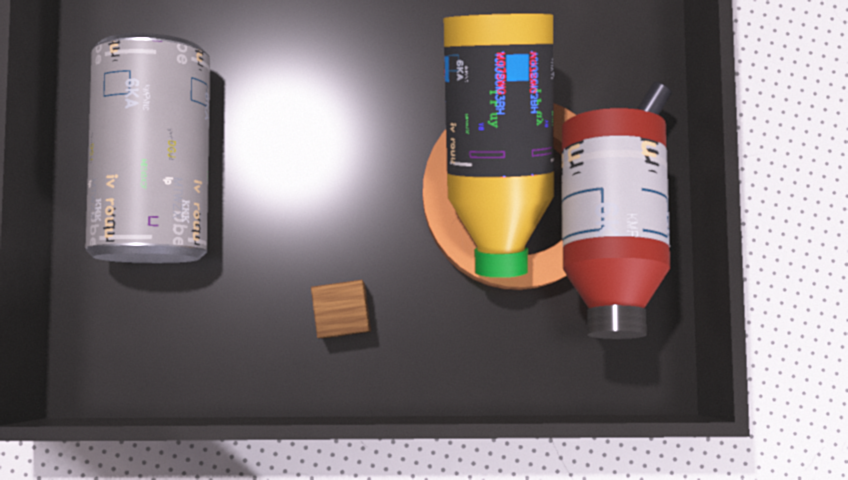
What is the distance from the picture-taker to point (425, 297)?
0.61 m

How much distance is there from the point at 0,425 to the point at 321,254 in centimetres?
19.9

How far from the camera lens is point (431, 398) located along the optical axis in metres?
0.60

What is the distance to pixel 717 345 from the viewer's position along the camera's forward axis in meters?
0.56

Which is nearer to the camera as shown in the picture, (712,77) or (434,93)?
(712,77)

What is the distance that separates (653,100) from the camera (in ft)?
1.91

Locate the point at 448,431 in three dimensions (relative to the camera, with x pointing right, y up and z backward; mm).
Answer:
(13, -99, -531)

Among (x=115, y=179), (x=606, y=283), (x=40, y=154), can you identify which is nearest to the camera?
(x=606, y=283)

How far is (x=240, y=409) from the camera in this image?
603 mm

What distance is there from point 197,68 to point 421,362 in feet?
0.70

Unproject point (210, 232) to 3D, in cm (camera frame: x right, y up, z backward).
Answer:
(-12.8, 0.4, -61.5)

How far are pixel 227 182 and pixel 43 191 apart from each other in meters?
0.11

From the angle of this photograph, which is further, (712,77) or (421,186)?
(421,186)

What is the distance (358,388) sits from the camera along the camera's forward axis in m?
0.60

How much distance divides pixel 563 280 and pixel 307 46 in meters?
0.21

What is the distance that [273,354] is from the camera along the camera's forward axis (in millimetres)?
607

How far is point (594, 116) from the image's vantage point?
1.748ft
